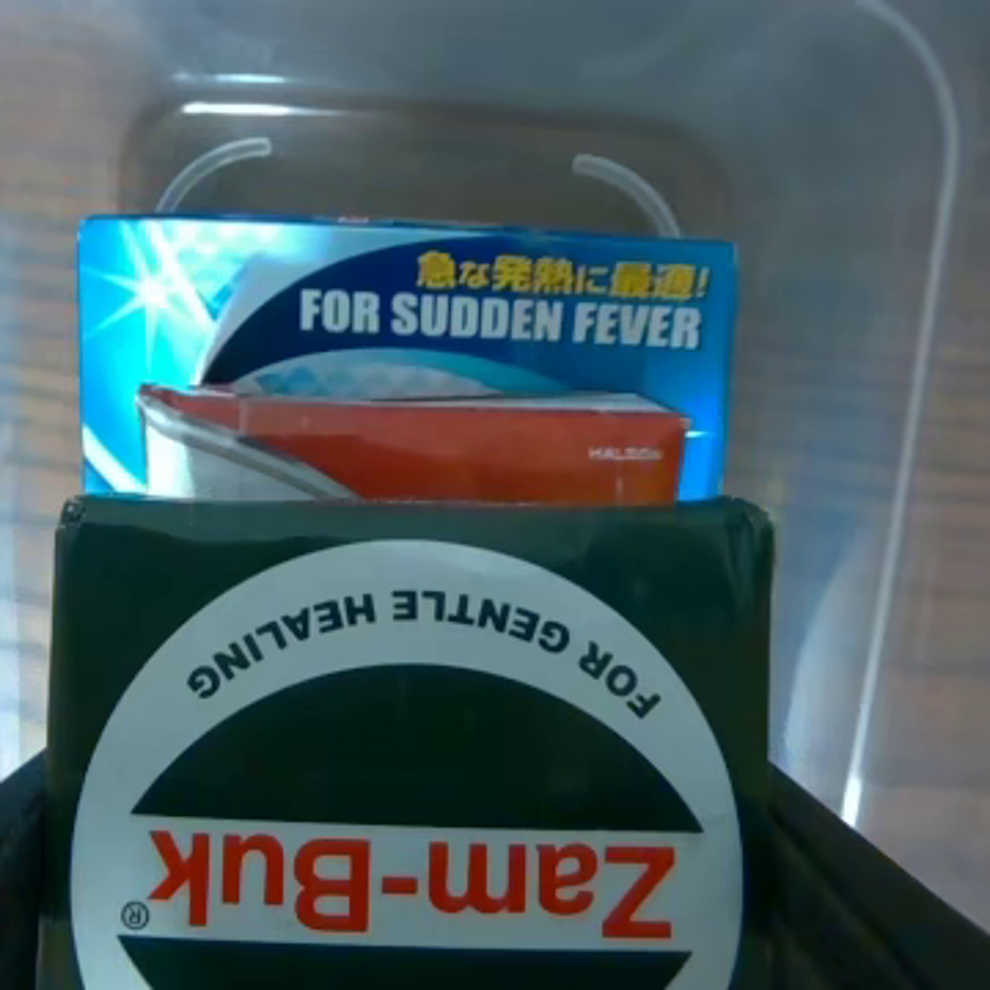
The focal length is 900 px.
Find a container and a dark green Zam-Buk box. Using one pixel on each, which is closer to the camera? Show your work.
Container: at (980, 169), depth ≈ 16.3 cm
Dark green Zam-Buk box: at (411, 771), depth ≈ 7.3 cm
Compare the depths: 7.3 < 16.3
Closer to the camera: dark green Zam-Buk box
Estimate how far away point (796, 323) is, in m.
0.17
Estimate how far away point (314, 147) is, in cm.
16.3
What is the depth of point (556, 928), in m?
0.07
